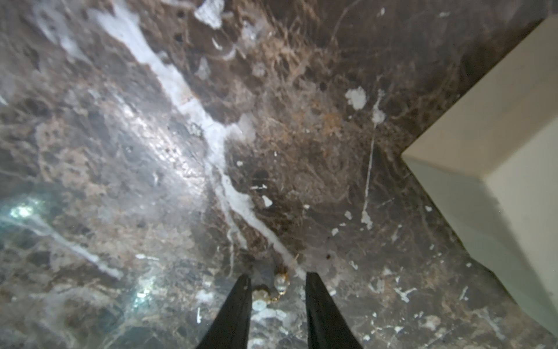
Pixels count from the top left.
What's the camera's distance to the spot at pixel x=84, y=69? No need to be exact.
7 centimeters
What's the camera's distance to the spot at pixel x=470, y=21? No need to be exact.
8 centimeters
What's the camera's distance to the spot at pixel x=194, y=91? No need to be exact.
8 centimeters
